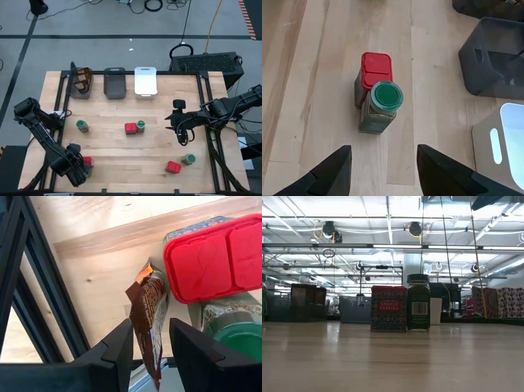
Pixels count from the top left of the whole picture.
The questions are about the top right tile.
fingertip plane to the green-lidded jar @ 380,103 - 16.4 cm
range to the red tin @ 376,68 from gripper tips - 22.9 cm
